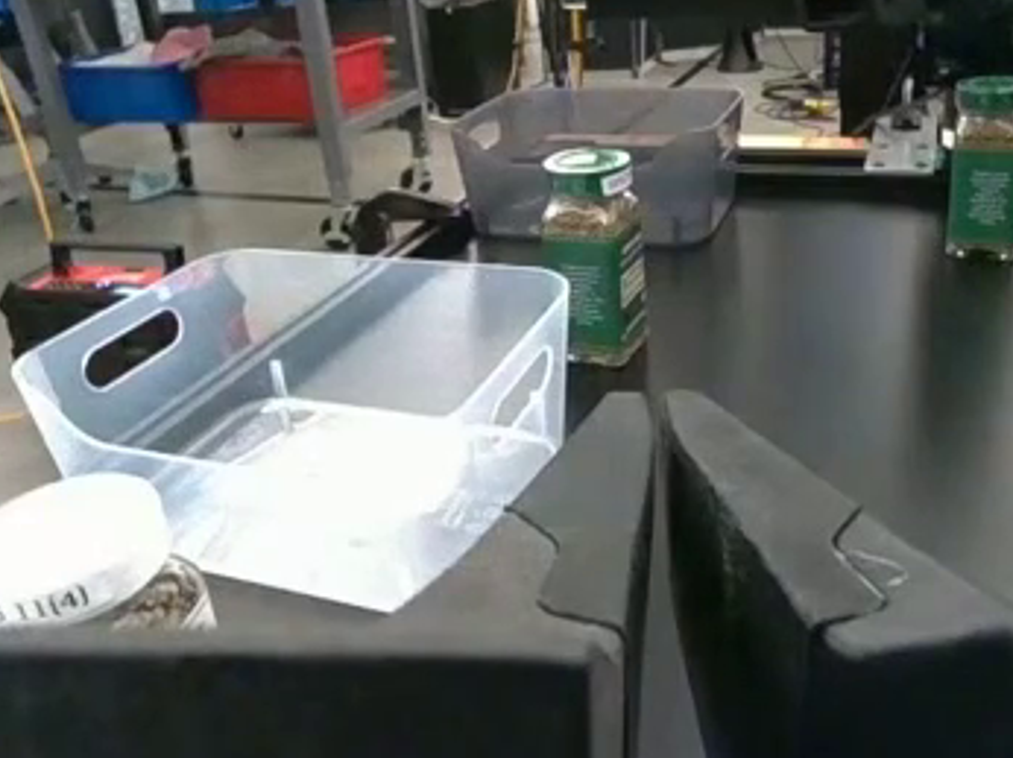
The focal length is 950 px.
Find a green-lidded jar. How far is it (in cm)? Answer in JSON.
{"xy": [589, 223], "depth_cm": 47.4}
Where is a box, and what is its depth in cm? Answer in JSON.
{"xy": [320, 387], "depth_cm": 48.2}
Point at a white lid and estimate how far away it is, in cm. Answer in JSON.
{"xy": [62, 551], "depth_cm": 21.3}
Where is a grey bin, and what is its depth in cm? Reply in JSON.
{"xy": [537, 124], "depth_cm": 77.6}
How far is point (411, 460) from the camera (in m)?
0.428
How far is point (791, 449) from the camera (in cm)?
41.7
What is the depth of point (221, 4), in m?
3.951
